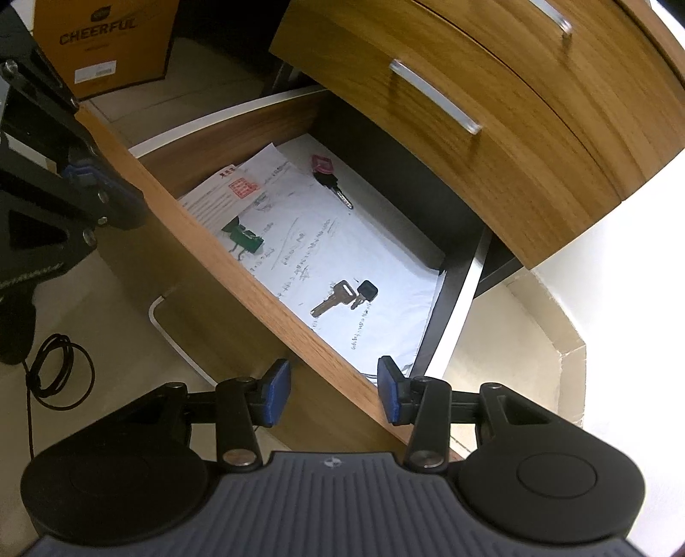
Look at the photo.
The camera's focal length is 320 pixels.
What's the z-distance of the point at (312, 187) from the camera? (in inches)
16.8 inches
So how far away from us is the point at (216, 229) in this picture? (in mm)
324 millimetres
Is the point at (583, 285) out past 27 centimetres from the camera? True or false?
true
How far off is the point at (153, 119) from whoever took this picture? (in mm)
525 millimetres
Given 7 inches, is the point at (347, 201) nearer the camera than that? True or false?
false
